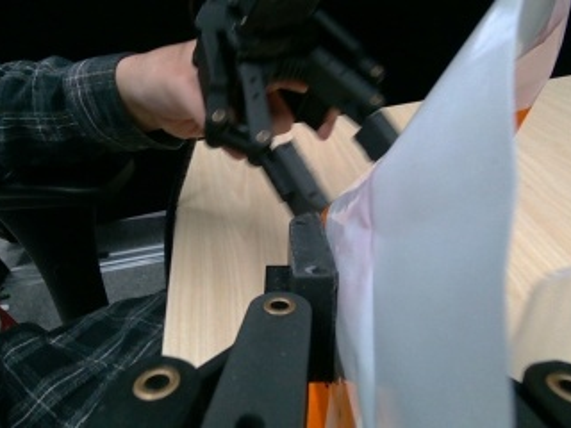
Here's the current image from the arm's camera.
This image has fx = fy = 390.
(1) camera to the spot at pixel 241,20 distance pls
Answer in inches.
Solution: 7.7 inches
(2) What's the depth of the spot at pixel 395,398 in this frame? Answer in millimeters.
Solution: 66 millimeters
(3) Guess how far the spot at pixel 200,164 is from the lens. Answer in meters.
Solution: 0.467 meters
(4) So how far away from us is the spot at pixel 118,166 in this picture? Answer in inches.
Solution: 15.0 inches
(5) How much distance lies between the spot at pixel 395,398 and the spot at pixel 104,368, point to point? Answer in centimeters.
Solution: 31.3 centimeters
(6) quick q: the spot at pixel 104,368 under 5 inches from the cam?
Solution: no
